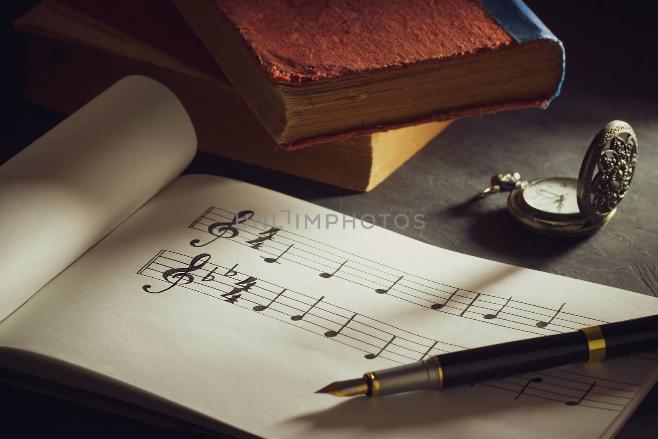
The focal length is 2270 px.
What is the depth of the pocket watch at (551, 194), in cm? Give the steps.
Edge pixels: (479, 196), (631, 126)
Real span ≈ 6.7 cm
Span in pixels = sqrt((631 - 479)^2 + (196 - 126)^2) = 167 px
Distance from the camera = focal length * real span / span in pixels = 2270 * 6.7 / 167 = 91.1 cm
